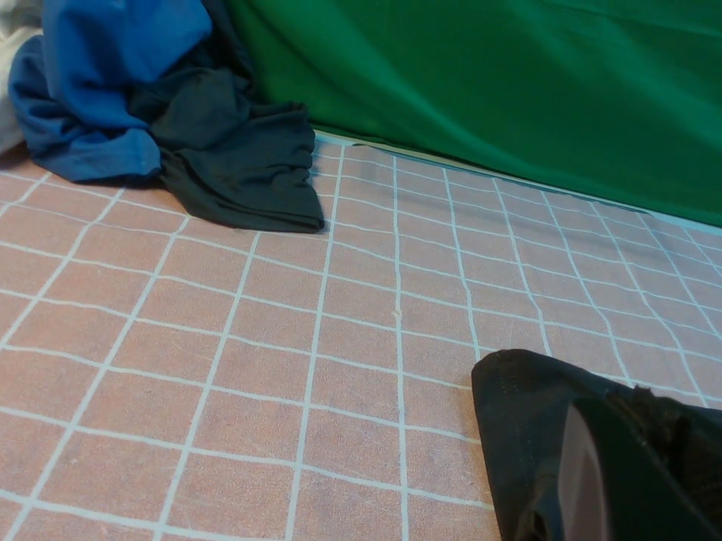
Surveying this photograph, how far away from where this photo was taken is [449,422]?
34.1cm

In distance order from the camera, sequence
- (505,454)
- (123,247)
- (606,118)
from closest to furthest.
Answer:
(505,454) → (123,247) → (606,118)

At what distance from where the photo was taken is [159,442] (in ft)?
0.938

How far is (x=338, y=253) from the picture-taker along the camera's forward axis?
0.454 meters

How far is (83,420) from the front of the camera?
286 millimetres

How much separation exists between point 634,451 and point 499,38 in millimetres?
564

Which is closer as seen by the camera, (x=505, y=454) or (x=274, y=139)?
(x=505, y=454)

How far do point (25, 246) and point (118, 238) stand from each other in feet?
0.163

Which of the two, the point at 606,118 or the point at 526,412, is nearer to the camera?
the point at 526,412

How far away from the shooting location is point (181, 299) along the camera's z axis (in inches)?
14.65

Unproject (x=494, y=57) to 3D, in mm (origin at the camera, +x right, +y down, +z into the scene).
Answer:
(120, -191, 613)

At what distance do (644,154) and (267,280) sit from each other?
1.397 feet

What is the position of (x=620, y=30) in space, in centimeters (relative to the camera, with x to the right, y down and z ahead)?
(22.7, -21.1, 60.0)

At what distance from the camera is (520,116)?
639 mm

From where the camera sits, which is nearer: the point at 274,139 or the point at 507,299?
the point at 507,299

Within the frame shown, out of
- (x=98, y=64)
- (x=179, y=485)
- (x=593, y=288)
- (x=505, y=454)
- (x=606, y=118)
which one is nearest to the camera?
(x=179, y=485)

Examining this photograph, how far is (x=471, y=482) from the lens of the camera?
1.017 feet

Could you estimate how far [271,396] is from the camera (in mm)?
325

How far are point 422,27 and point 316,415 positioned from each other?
0.404 m

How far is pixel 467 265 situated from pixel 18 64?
1.051 feet

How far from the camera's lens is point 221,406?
1.025 feet

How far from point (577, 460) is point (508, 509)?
0.202m

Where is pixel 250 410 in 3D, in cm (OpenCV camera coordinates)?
(-5.1, 6.5, 31.4)
